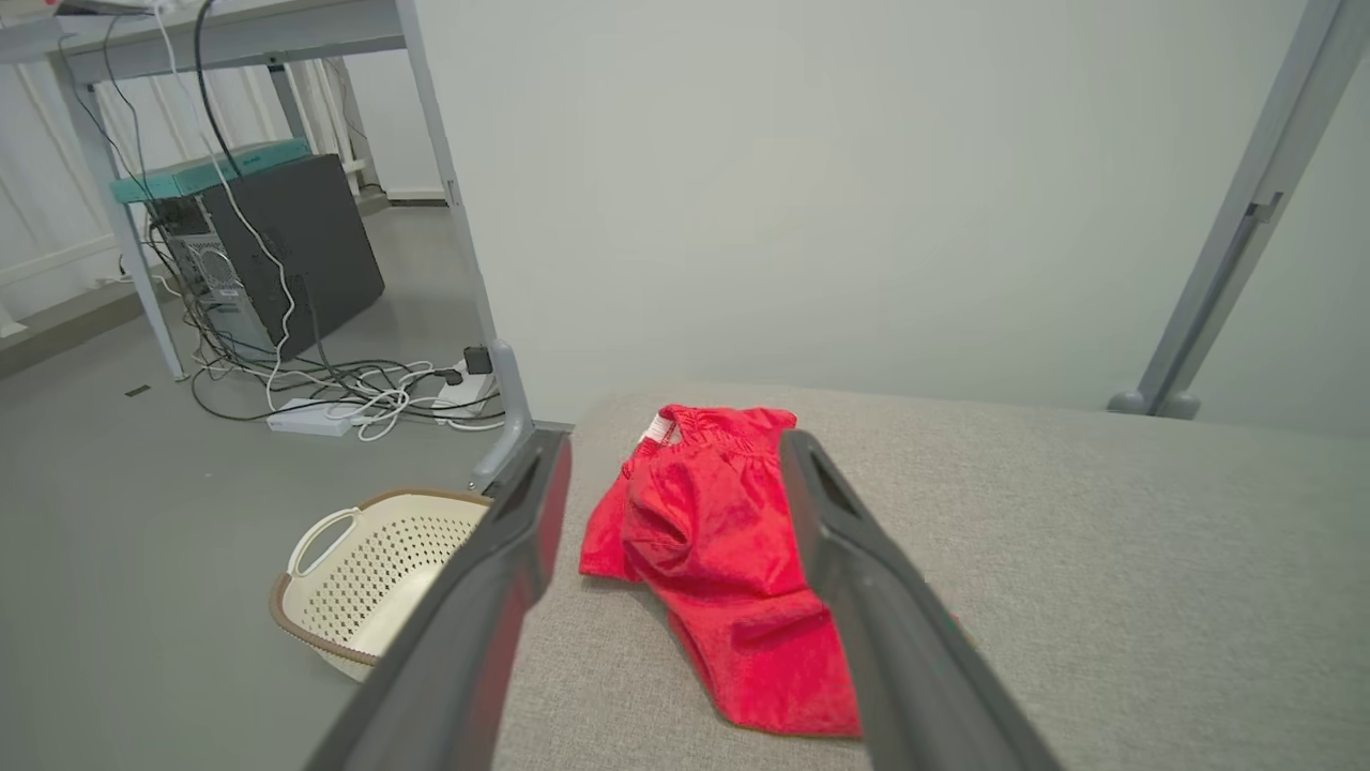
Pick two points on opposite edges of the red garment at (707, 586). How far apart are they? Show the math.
Physical size ≈ 19.1 cm
Endpoints: (669, 406), (737, 723)
Size in pixels = √((737 − 669)² + (723 − 406)²) = 324 px
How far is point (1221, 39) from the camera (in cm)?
49.9
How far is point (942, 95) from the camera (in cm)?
58.5
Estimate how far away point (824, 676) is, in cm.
24.8
